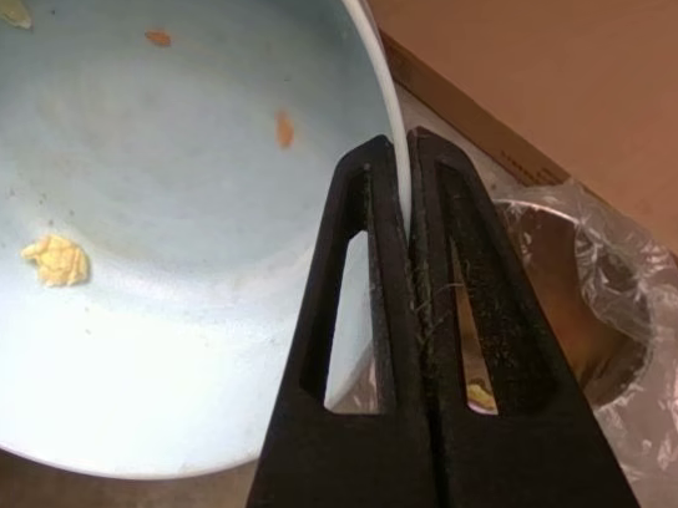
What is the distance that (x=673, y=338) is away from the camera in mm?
594

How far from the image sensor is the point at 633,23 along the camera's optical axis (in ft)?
3.874

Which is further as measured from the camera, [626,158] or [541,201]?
[626,158]

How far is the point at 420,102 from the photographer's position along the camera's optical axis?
1.162 metres

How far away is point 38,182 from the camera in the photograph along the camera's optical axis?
20.3cm

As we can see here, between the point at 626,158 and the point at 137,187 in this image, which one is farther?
the point at 626,158

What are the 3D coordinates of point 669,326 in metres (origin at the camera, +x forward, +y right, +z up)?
(0.598, 0.244, -0.053)

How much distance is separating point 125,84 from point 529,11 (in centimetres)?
110.8

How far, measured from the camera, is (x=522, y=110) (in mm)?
1067

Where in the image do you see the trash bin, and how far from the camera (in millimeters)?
(597, 301), 617 millimeters

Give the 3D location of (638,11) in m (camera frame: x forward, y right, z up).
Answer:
(1.198, 0.456, 0.371)

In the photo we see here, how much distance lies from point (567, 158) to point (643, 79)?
20.4cm

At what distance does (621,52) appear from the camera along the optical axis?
1.141 m

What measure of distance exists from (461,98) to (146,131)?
0.939m

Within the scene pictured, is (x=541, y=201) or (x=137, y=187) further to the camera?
(x=541, y=201)

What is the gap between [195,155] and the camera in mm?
199

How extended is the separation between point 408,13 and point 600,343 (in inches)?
27.81

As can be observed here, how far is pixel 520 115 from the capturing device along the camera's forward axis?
1061mm
